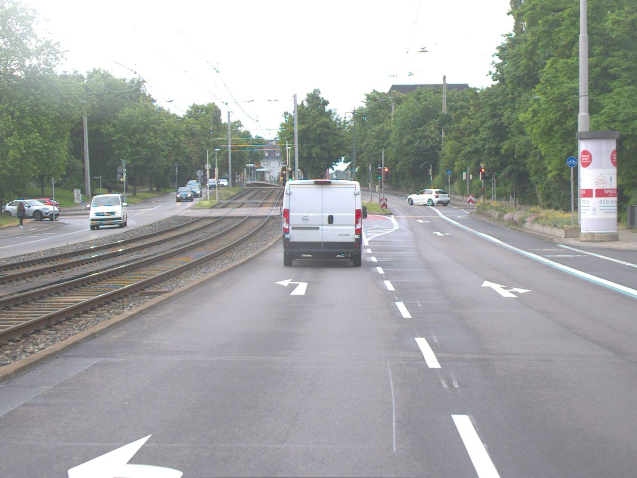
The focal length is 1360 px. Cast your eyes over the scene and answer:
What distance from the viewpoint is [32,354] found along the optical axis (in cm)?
1363

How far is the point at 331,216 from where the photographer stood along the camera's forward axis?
1334 inches

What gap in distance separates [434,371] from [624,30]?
54179 millimetres

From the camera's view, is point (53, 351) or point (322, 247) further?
point (322, 247)

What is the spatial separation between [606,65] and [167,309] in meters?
49.3

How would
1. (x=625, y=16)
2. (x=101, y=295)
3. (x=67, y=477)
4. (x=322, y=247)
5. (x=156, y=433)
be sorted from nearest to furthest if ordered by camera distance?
(x=67, y=477) → (x=156, y=433) → (x=101, y=295) → (x=322, y=247) → (x=625, y=16)

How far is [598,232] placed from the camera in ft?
172

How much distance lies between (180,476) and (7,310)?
45.6 ft

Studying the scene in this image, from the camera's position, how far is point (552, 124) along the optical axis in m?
68.5

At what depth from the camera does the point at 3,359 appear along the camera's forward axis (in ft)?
46.7

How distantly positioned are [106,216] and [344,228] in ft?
151

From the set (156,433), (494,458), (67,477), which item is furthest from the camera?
(156,433)

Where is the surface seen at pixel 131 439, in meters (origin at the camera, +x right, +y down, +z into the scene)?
(-1.27, 1.35, 9.23)

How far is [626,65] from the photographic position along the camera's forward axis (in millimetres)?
65582

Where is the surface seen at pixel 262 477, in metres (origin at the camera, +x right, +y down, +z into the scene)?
(-0.33, 1.37, 7.93)

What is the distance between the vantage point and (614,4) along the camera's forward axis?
220ft

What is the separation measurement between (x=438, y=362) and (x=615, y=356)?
201cm

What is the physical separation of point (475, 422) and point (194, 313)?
10115mm

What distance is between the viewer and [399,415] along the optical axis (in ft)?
34.0

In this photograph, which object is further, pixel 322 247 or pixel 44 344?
pixel 322 247

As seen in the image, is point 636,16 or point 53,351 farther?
point 636,16

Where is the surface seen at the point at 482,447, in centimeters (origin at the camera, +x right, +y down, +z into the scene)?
(108, 137, 903)

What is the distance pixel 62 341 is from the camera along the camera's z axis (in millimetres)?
15040
